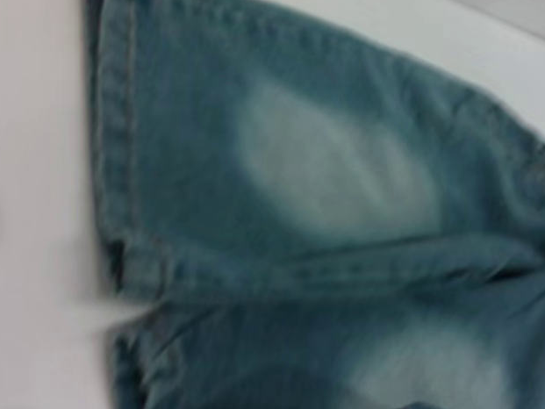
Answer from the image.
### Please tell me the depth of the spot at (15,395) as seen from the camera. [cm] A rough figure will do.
About 18 centimetres.

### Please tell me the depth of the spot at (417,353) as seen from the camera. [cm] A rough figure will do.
About 30 centimetres.

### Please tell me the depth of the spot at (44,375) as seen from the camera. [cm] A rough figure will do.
About 19 centimetres.

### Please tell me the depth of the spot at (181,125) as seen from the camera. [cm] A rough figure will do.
About 28 centimetres.

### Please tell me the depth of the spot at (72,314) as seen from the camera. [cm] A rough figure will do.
About 20 centimetres.

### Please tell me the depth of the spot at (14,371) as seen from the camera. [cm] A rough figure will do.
About 18 centimetres.

